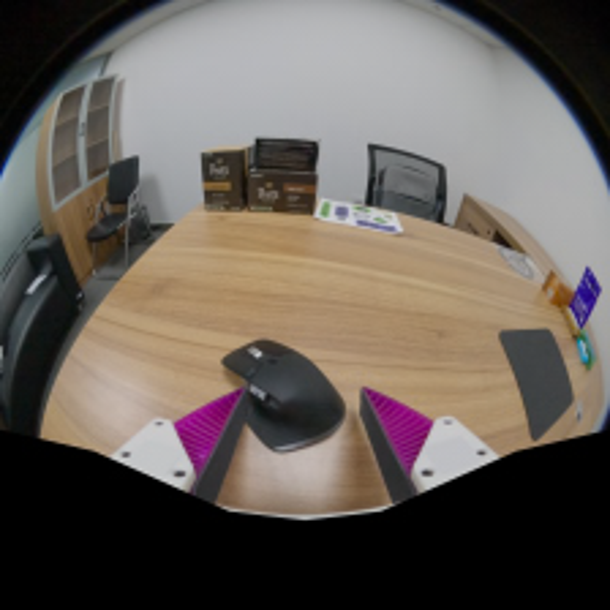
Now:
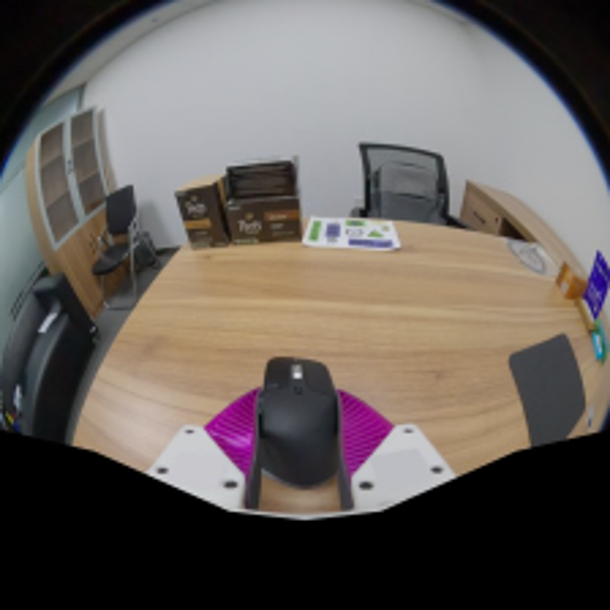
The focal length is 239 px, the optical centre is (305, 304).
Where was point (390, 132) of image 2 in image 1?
[397, 138]
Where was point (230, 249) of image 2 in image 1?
[244, 213]
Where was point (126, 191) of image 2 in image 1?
[131, 162]
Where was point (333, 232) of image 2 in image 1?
[342, 213]
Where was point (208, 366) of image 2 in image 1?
[223, 305]
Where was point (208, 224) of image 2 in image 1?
[227, 187]
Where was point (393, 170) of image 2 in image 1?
[397, 172]
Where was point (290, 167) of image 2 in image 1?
[314, 147]
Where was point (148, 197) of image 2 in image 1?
[151, 171]
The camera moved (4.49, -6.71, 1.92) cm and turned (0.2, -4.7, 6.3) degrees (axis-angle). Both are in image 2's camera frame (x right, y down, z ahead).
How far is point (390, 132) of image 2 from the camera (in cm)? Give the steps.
Same point in image 1: (397, 138)
Lens distortion: too large to triangulate
Depth by eye ≈ 116.9 cm
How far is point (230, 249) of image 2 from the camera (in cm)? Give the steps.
Same point in image 1: (244, 213)
Lens distortion: too large to triangulate
Depth by eye ≈ 48.1 cm
